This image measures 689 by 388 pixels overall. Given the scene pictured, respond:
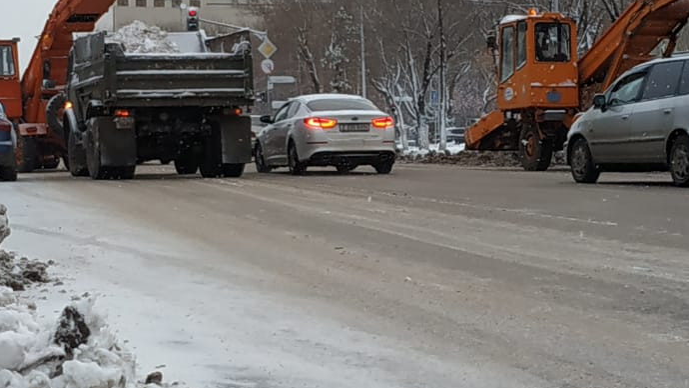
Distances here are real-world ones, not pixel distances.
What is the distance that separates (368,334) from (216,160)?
17.4m

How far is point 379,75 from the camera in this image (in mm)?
72926

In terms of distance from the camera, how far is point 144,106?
893 inches

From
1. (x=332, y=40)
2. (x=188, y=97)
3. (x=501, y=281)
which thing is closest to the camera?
(x=501, y=281)

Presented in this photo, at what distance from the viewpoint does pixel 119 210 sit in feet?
50.9

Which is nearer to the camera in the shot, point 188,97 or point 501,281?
point 501,281

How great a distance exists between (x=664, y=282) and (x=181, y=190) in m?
12.2

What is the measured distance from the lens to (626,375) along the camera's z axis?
5608mm

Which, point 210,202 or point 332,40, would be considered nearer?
point 210,202

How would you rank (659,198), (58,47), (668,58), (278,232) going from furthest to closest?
1. (58,47)
2. (668,58)
3. (659,198)
4. (278,232)

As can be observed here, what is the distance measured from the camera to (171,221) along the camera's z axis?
1384cm

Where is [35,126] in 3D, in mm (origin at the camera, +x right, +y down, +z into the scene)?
(-6899, -1513, 30516)

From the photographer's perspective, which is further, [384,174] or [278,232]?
[384,174]

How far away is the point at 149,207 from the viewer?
1597 centimetres

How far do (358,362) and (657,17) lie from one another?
19787 millimetres

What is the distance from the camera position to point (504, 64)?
28.3 m

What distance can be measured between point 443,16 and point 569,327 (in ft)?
163

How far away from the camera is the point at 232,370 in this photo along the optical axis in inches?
230

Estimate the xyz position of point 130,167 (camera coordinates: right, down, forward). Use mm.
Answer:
(-3710, -462, 23569)

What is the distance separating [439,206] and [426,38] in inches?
1578

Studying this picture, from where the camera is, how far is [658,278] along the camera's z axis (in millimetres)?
8552

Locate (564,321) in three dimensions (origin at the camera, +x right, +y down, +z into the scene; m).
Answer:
(1.16, 0.67, 6.99)

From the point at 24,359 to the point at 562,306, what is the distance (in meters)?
3.97
